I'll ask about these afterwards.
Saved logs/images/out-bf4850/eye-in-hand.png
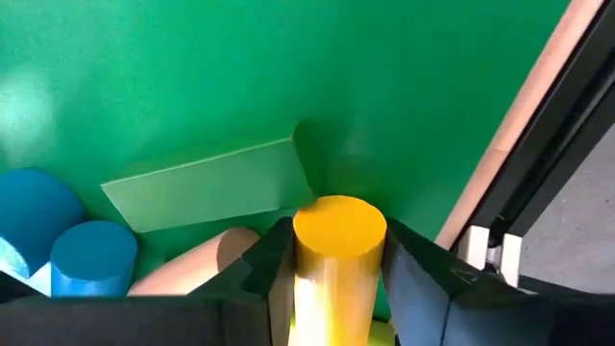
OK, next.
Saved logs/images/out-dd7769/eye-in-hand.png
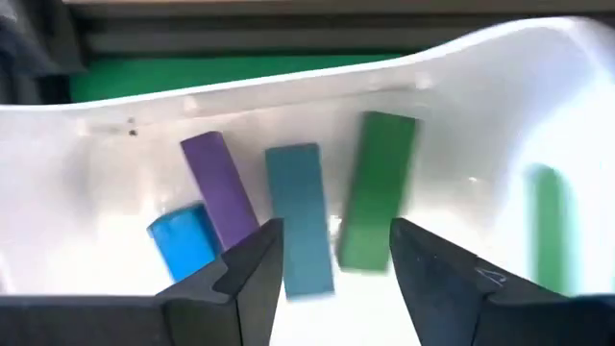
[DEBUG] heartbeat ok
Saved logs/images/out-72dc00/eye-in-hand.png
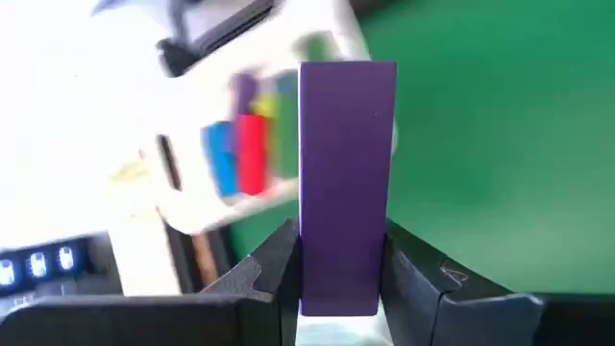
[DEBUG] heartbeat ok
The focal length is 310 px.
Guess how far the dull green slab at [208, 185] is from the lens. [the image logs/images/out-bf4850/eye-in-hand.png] Approximately 9.7 cm.
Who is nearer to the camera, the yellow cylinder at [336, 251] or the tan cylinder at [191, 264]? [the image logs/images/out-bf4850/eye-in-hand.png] The yellow cylinder.
